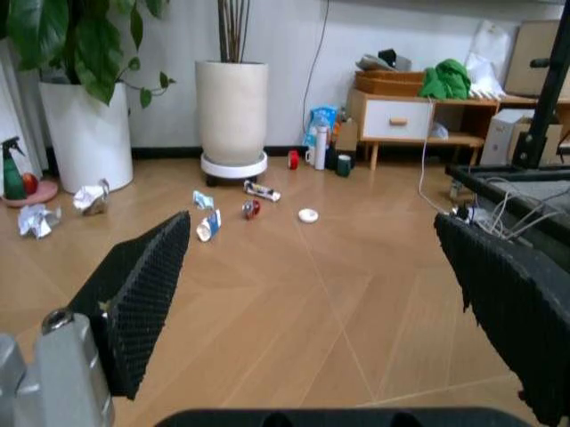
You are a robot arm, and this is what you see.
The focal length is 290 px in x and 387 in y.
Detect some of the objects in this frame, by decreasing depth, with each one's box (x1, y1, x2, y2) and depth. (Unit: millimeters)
green cloth: [419, 59, 471, 100], 1938 mm
red metal can: [288, 150, 299, 170], 1894 mm
wooden cabinet: [348, 89, 499, 170], 1870 mm
dark green cup: [337, 155, 351, 177], 1840 mm
white plant pot: [196, 61, 268, 165], 1445 mm
blue crumpled wrapper: [193, 190, 214, 210], 1409 mm
red apple: [22, 173, 38, 195], 1385 mm
white plant pot: [40, 83, 133, 193], 1384 mm
white round disc: [298, 208, 319, 223], 1368 mm
red metal can: [242, 200, 261, 220], 1324 mm
crumpled silver foil: [73, 179, 110, 215], 1258 mm
crumpled silver foil: [18, 204, 61, 239], 1119 mm

